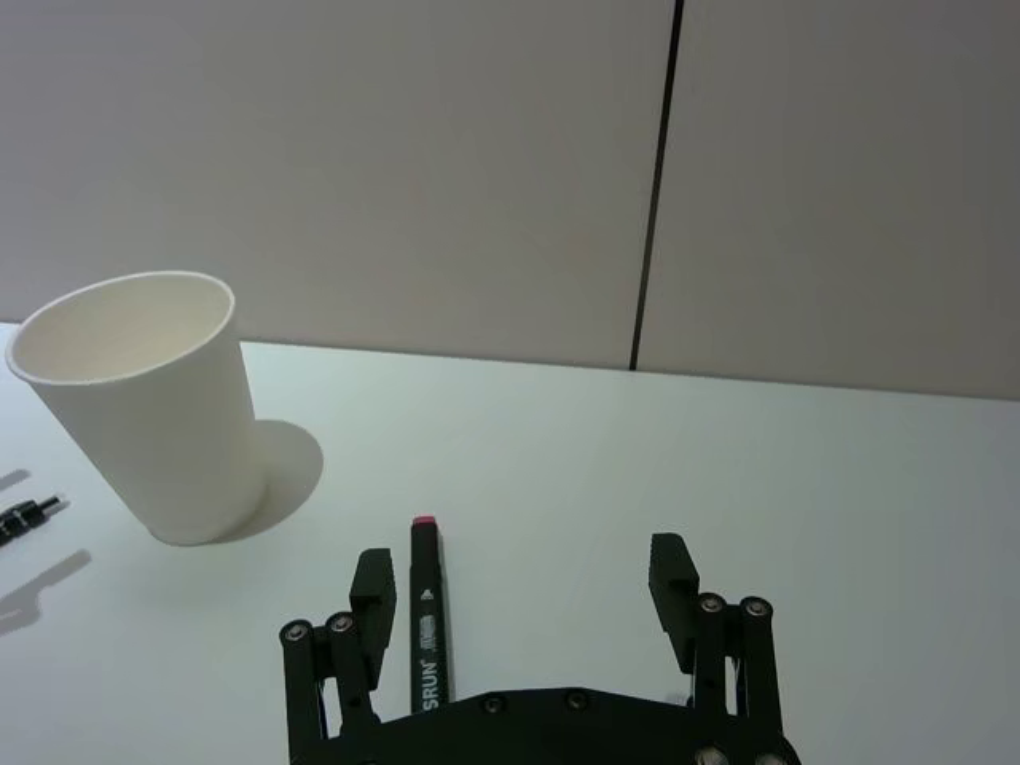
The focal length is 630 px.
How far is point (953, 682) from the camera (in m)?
0.26
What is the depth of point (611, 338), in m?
0.41
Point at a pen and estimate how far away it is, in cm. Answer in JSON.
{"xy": [431, 681], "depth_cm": 24.4}
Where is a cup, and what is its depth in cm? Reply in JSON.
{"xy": [153, 447], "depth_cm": 27.1}
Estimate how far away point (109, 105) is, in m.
0.37
